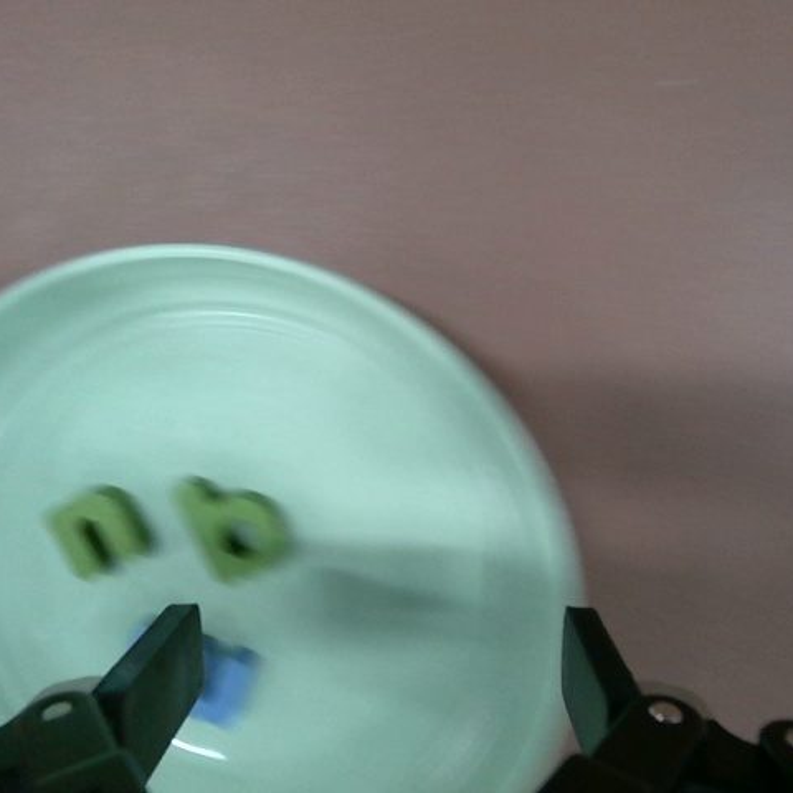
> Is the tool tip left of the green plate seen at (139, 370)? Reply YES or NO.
NO
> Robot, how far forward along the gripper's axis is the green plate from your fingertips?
1.1 in
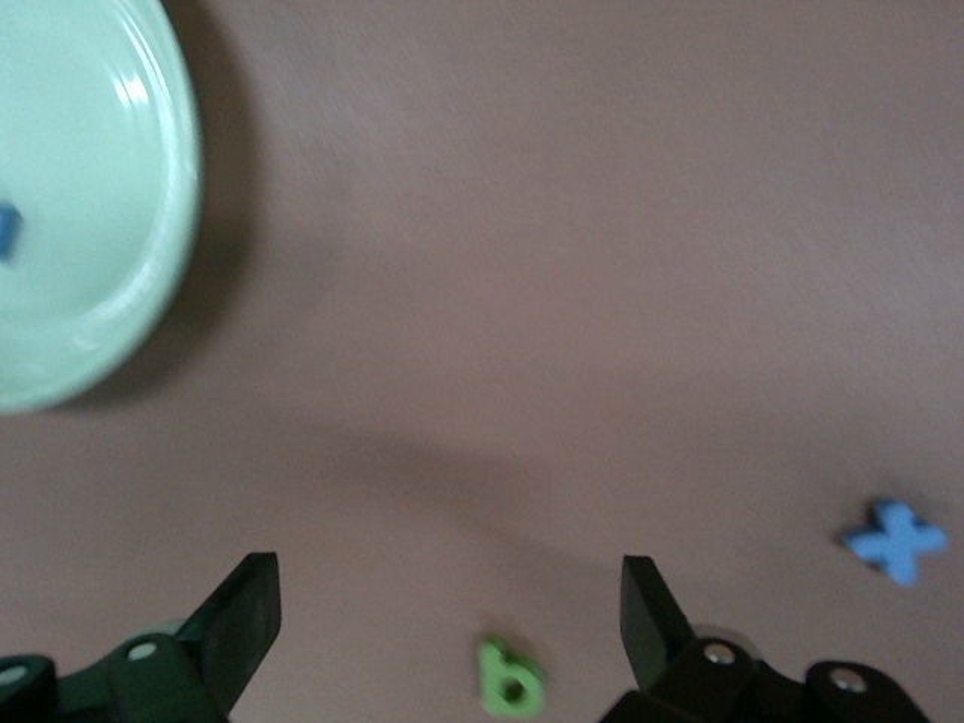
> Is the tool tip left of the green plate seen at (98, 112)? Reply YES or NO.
NO
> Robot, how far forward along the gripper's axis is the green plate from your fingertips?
2.7 in
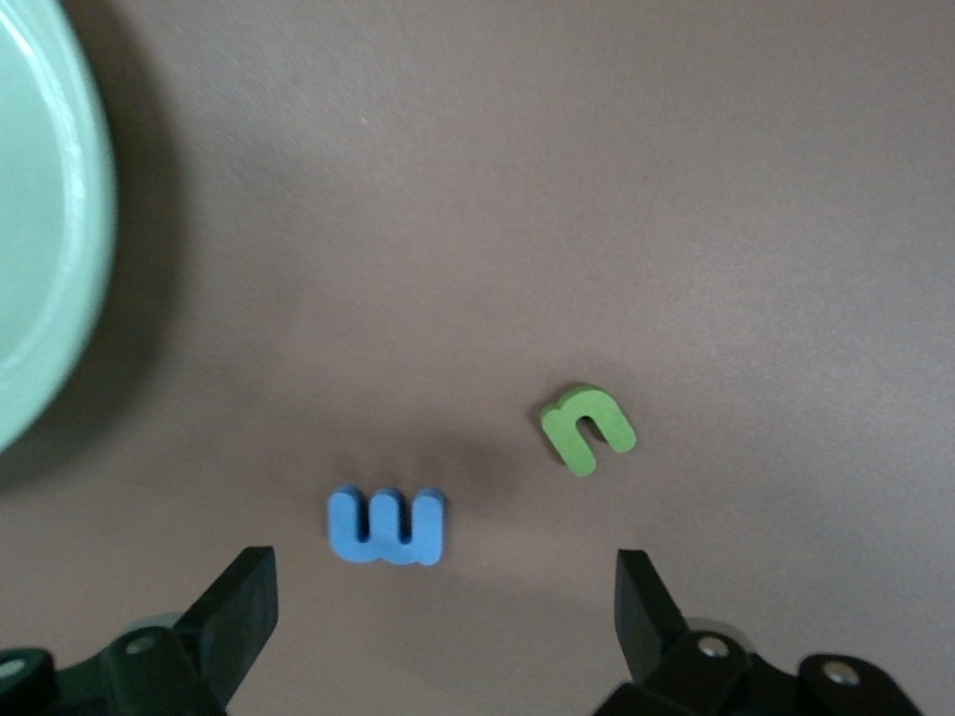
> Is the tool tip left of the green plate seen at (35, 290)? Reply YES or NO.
NO
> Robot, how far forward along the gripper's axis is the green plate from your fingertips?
0.8 in
